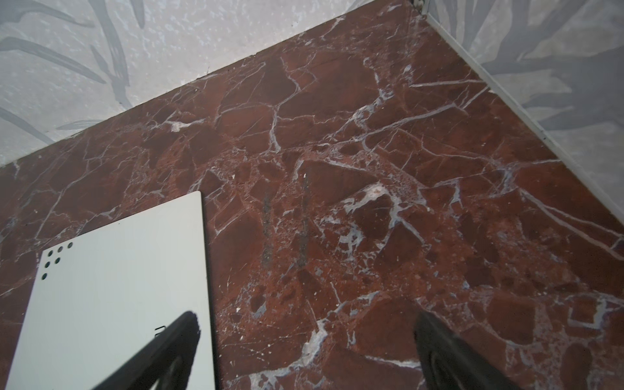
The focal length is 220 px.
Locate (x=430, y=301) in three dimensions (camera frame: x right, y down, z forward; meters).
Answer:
(0.112, 0.087, 0.194)

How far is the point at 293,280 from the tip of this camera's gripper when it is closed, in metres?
0.140

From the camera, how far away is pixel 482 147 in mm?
239

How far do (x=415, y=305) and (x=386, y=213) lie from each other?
8.5cm

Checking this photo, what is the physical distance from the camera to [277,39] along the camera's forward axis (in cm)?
42.5

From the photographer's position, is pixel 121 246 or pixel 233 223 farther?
pixel 121 246

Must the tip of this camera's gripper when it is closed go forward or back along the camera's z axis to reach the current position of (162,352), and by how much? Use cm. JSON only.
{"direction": "back", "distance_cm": 2.3}

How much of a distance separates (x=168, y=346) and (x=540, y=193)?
0.306 m

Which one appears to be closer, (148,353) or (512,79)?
(148,353)

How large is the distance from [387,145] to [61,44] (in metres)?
0.540

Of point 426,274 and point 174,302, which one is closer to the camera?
point 426,274

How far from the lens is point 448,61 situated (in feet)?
0.977

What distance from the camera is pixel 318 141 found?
0.969 ft

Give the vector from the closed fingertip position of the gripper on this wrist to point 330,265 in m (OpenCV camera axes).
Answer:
(0.028, 0.016, 0.133)

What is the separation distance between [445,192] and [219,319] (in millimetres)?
268

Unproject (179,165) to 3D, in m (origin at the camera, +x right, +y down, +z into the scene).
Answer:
(-0.193, -0.045, 0.340)

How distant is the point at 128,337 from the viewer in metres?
0.244

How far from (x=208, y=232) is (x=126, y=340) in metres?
0.136

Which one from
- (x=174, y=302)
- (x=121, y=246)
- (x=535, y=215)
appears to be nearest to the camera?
(x=535, y=215)

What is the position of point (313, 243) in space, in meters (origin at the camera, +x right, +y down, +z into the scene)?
(0.010, 0.048, 0.240)

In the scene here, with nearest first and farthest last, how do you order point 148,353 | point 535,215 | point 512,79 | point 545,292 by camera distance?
point 148,353, point 545,292, point 535,215, point 512,79

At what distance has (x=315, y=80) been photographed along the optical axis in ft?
1.124

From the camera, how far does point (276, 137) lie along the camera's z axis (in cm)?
31.5

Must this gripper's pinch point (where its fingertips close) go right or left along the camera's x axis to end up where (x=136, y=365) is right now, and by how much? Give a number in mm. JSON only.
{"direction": "left", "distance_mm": 49}

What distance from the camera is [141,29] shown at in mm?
372

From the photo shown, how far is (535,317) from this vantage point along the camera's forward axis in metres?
0.174

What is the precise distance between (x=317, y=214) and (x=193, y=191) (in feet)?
0.602
